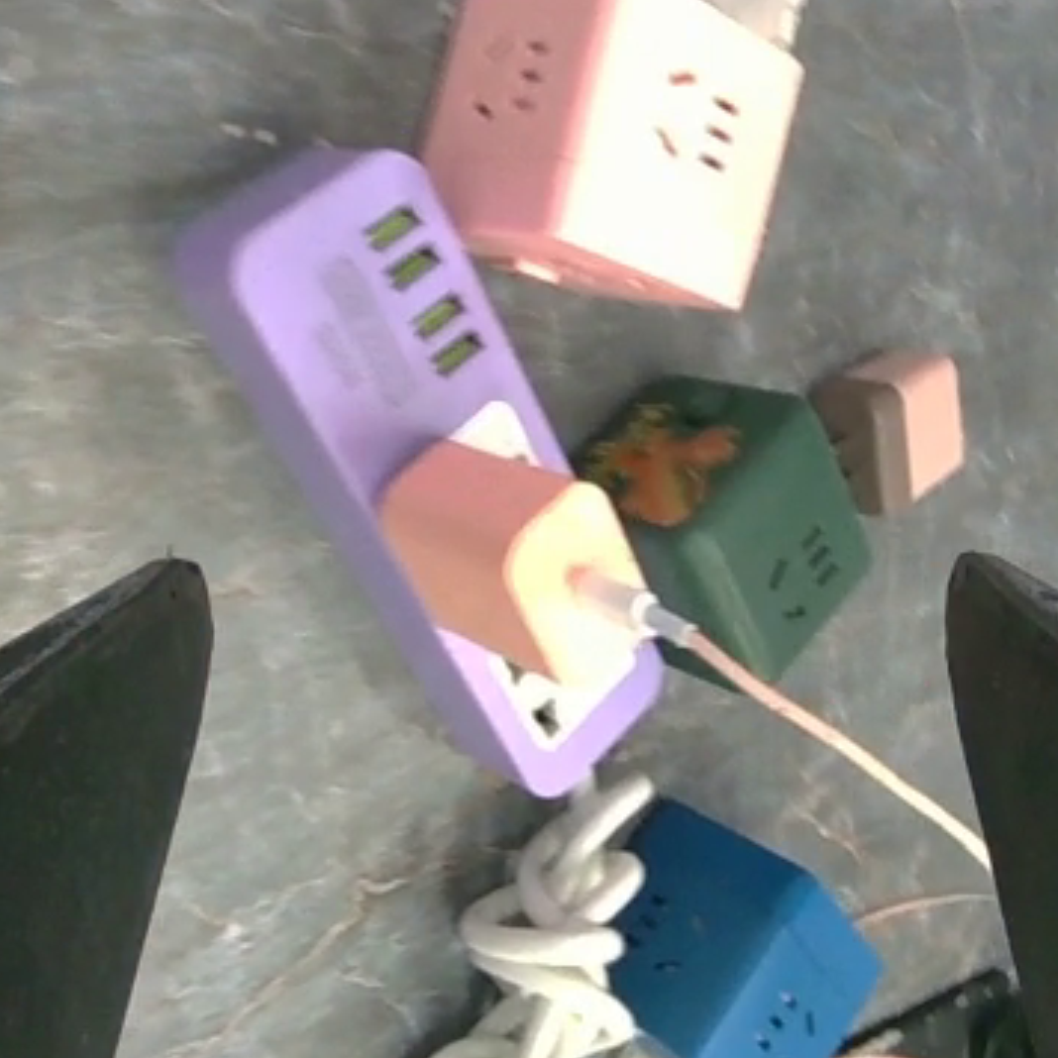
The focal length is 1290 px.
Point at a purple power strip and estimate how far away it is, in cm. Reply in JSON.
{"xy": [334, 298], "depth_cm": 25.5}
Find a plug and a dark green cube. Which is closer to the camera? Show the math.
Plug: at (616, 93), depth ≈ 25.7 cm
Dark green cube: at (711, 462), depth ≈ 31.1 cm
Compare the depths: 25.7 < 31.1
Closer: plug
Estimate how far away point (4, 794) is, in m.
0.096
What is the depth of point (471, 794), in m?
0.337
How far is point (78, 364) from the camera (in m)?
0.255
